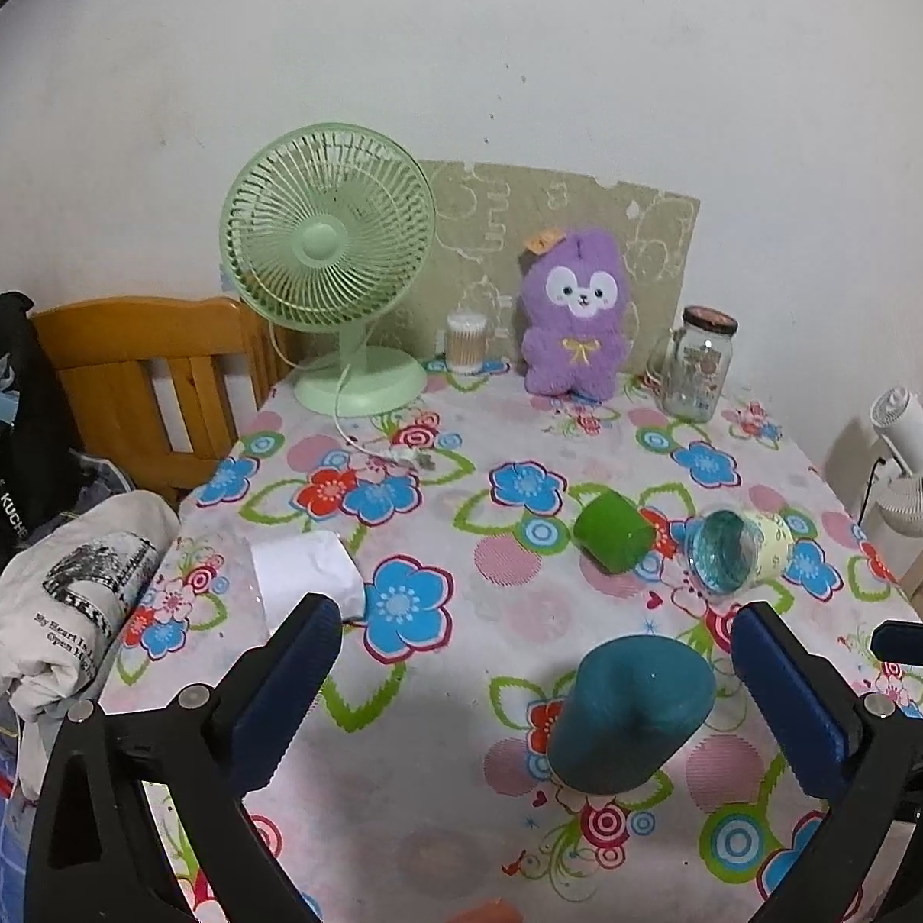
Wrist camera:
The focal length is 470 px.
(1) Which would take more copies to span the length of a table: the purple plush or the green cup seen at (613, 538)?
Solution: the green cup
(2) Starting at the cotton swab jar in the picture, which direction, right or left, leads horizontally to the green desk fan?
Solution: left
(3) Held at the same distance in front of a wrist camera, which would block less of the view, the purple plush or the teal cup seen at (628, 710)?
Solution: the teal cup
(4) Wiping the photo from its left edge toward its right edge, which gets reached sooner, the teal cup seen at (628, 710) or the cotton swab jar?
Solution: the cotton swab jar
(5) Suppose the cotton swab jar and the green cup seen at (613, 538) were aligned directly in front of the lens, one behind the other. Which would be hidden, the green cup seen at (613, 538) or the cotton swab jar?
Solution: the cotton swab jar
(6) In a depth image where larger numbers mean farther from the camera, which would have the larger value, the teal cup seen at (628, 710) or the cotton swab jar?
Solution: the cotton swab jar
